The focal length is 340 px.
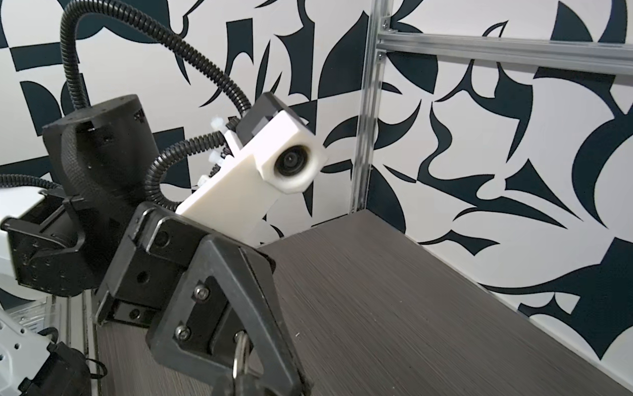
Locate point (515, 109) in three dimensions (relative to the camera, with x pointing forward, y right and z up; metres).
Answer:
(0.673, 0.320, 0.141)

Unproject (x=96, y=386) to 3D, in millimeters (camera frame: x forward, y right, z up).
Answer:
(475, -349, -284)

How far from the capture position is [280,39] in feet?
2.329

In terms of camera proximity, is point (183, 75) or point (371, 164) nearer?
point (183, 75)

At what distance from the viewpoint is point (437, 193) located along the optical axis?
32.73 inches

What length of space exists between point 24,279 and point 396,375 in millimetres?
532

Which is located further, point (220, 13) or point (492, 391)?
point (220, 13)

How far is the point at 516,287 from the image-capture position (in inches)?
29.25

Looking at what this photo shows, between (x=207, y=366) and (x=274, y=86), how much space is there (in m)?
0.666

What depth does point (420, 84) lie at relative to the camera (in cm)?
79.9

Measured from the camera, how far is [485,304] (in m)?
0.729

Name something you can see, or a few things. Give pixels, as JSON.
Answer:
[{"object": "ring", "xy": [241, 351]}]

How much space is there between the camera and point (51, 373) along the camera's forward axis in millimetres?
341

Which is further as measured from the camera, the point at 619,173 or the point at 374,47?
the point at 374,47

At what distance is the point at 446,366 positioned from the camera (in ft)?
1.969

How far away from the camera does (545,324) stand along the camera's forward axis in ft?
2.345

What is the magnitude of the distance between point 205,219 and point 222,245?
3.1cm

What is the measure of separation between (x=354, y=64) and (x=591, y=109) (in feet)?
1.415
